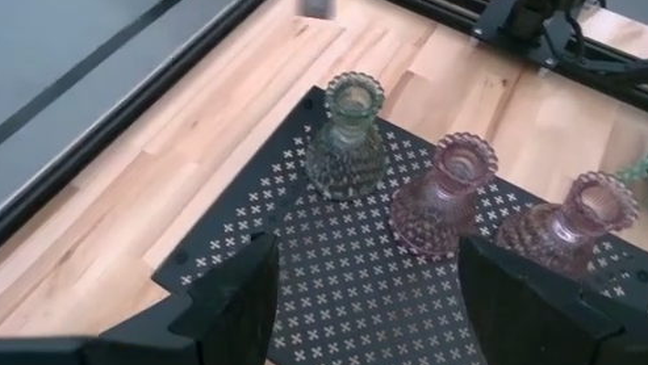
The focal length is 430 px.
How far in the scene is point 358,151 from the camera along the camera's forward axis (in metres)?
0.31

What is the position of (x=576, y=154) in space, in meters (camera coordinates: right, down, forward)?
(0.322, -0.036, 0.532)

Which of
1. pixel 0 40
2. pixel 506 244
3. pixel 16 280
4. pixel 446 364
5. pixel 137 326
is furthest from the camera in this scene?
pixel 0 40

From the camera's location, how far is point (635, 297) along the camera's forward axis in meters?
0.30

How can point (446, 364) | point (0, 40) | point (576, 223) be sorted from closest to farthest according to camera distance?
point (576, 223) → point (446, 364) → point (0, 40)

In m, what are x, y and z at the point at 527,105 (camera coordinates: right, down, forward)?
(0.276, -0.104, 0.568)

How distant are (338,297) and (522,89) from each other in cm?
44.0

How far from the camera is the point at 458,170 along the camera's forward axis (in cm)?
26.4

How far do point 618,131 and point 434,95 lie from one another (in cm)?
24.8

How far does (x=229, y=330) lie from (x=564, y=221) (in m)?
0.26

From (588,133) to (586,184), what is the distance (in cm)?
35.9

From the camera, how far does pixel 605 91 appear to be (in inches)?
22.89

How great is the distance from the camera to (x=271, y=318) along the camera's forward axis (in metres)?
0.10

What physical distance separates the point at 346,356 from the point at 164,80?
43.1cm

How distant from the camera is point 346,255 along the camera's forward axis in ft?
1.04

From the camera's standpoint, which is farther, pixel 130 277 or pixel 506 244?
pixel 130 277

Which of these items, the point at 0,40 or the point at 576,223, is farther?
the point at 0,40

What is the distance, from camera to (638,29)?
0.65m

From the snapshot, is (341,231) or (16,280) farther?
(16,280)

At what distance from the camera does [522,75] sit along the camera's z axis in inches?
23.43

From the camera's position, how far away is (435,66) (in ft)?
1.97

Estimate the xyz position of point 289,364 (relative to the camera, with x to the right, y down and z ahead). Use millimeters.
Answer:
(-22, 119, 277)

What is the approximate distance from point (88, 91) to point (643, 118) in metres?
1.81
